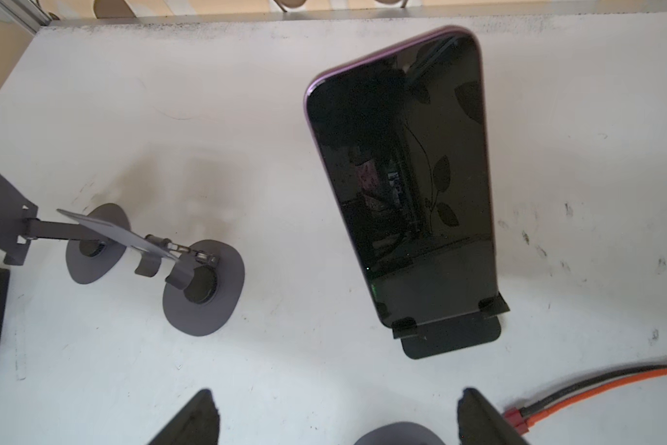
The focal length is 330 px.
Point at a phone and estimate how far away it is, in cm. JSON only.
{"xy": [395, 108], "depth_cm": 13.3}
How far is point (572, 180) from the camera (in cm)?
25.6
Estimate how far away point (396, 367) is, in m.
0.244
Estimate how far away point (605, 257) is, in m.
0.232
